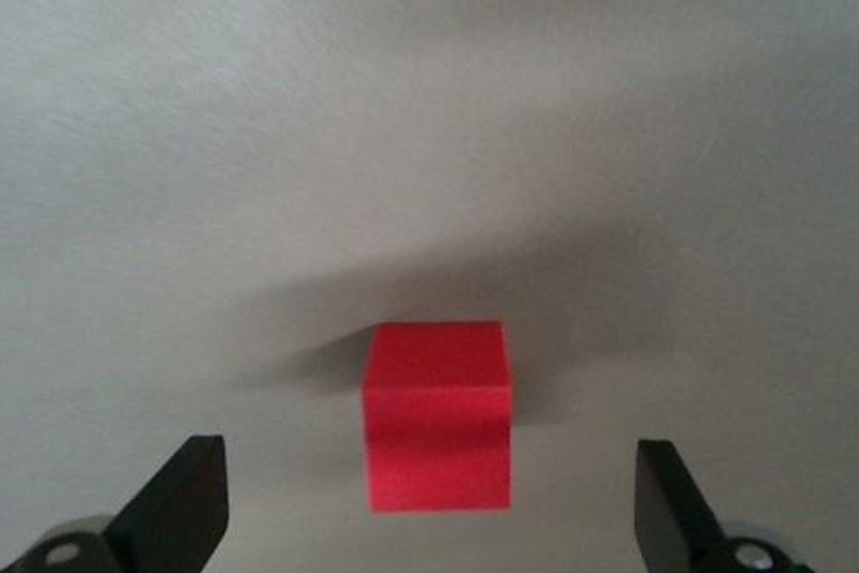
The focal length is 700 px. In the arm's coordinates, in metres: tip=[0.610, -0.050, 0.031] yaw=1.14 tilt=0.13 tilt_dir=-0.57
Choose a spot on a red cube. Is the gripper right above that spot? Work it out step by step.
Red cube: pixel (441, 421)
Where the gripper would land: (430, 482)
Gap right in the picture ≈ 0.003 m
Gap up in the picture ≈ 0.018 m
Picture right, in the arm's axes = (cos(yaw), sin(yaw)) = (cos(1.14), sin(1.14)) = (0.418, 0.909)
Picture up, in the arm's axes = (-sin(yaw), cos(yaw)) = (-0.909, 0.418)
Move = gap right · picture right + gap up · picture up = 0.003 · (0.418, 0.909) + 0.018 · (-0.909, 0.418) = (-0.015, 0.010) m
New position = tip + move = (0.610, -0.050) + (-0.015, 0.010) = (0.595, -0.040) m
Distance to move = √((-0.015)² + 0.010²) = 0.018 m
Lined up (within 0.02 m)? 0.018 < 0.02, so yes
